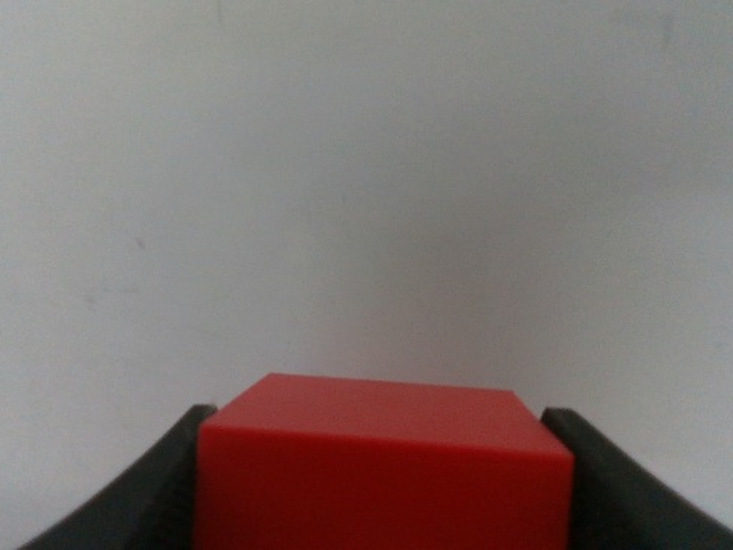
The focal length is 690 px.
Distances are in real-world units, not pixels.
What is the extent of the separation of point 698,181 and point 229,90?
0.391 ft

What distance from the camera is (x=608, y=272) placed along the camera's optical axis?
0.173 m

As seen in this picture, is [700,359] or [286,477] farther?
[700,359]

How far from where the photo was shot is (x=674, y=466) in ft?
0.558

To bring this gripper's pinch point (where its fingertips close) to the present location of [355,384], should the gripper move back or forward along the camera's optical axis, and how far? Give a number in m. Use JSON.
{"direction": "forward", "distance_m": 0.026}

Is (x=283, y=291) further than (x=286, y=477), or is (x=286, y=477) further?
(x=283, y=291)

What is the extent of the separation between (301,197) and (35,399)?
85 mm

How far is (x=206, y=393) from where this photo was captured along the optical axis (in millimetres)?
172

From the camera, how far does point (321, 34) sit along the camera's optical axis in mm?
179

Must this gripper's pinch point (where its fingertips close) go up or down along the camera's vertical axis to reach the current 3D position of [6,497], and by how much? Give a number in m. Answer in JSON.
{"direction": "down", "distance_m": 0.024}

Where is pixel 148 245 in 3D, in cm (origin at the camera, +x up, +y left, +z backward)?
(0.8, 5.6, -17.5)

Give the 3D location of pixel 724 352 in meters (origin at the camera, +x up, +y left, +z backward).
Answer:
(-0.019, -0.086, -0.172)

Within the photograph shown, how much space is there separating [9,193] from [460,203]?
117 mm

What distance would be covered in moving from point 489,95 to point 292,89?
50 millimetres

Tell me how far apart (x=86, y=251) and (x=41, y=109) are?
0.131ft

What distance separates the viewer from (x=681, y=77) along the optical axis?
0.581ft

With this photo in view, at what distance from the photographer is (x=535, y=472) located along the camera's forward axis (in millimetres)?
96

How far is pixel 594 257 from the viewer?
0.570 ft

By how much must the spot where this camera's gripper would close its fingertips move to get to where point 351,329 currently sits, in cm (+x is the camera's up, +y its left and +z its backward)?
(1.9, 0.4, -5.4)

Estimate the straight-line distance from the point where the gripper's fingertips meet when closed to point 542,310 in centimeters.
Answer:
7.3

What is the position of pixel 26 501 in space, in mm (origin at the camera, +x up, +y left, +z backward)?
(-58, 86, -171)

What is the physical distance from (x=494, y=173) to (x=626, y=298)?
0.044m

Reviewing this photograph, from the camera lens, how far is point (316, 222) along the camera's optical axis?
175 millimetres

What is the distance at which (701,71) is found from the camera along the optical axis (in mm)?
177
